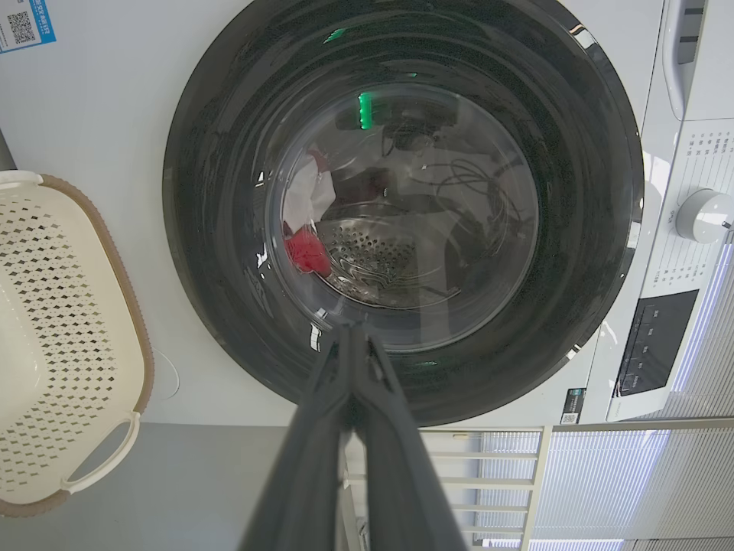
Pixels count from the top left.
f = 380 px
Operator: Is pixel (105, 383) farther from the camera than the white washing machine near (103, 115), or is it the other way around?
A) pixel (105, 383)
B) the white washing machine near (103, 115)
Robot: A
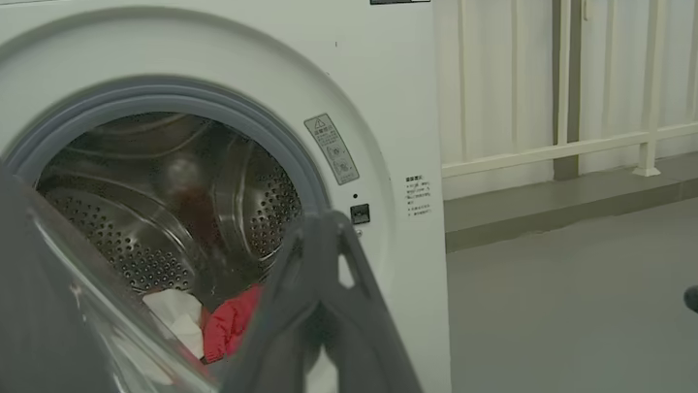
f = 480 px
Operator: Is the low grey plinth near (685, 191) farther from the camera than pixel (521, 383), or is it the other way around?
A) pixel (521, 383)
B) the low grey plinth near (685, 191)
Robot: B
